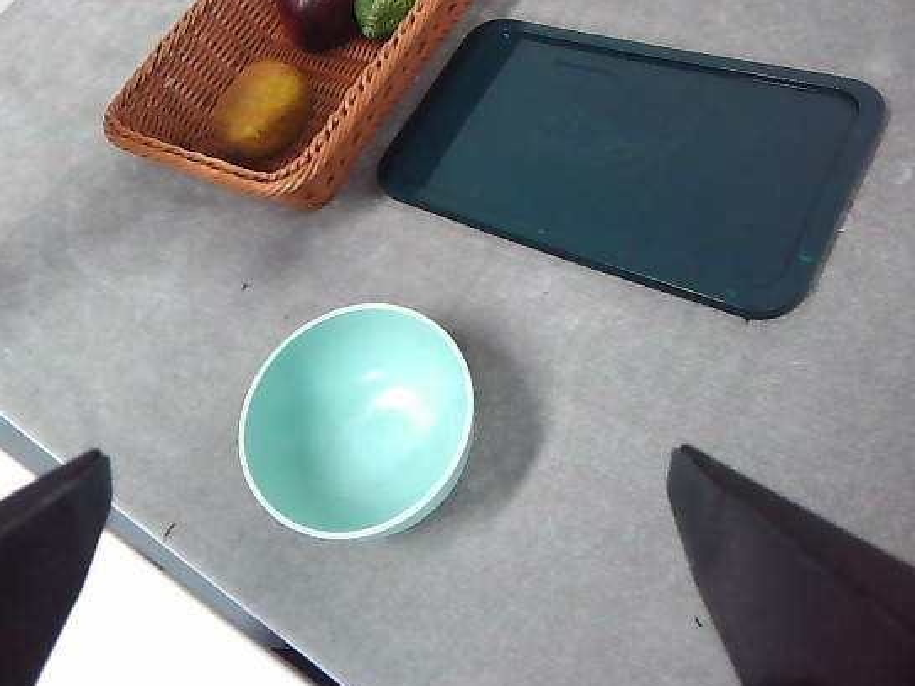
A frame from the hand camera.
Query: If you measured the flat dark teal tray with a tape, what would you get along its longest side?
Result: about 26.8 cm
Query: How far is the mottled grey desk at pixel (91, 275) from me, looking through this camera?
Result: about 54.9 cm
